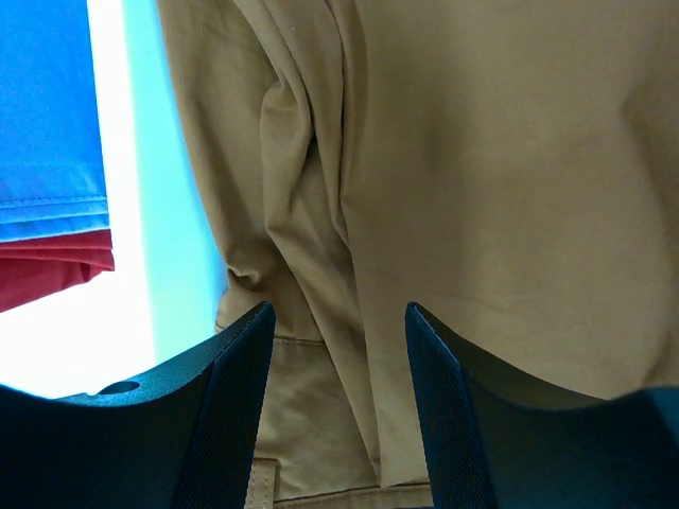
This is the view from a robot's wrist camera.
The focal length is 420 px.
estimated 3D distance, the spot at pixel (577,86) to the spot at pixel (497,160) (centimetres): 4.0
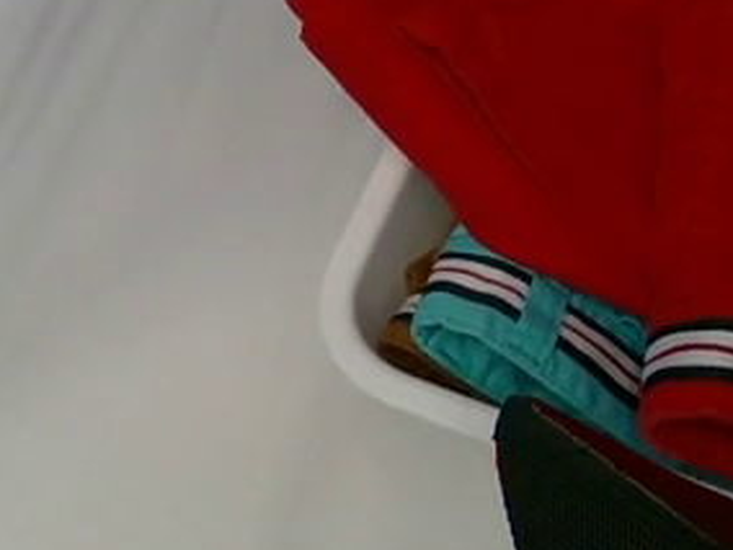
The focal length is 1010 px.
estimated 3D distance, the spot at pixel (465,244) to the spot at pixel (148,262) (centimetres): 30.0
